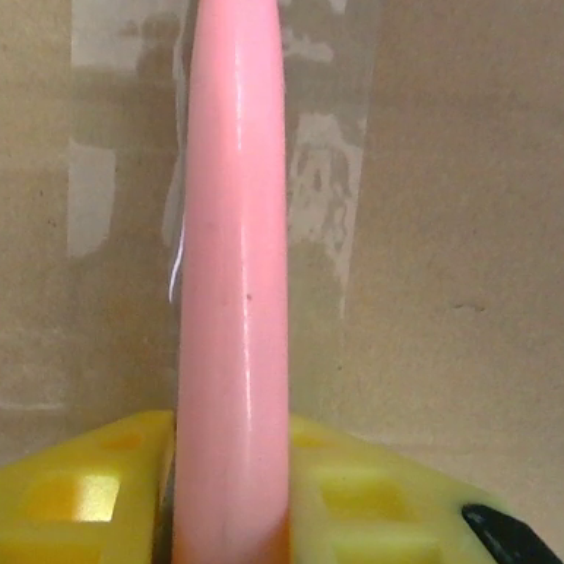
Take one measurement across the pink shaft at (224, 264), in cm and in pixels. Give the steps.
Physical span ≈ 1.3 cm
Edge pixels: (183, 264), (285, 264)
Apparent span = 285 - 183 = 102 px
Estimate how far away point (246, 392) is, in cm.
6.6
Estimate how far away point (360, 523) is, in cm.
6.1
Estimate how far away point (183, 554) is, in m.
0.064
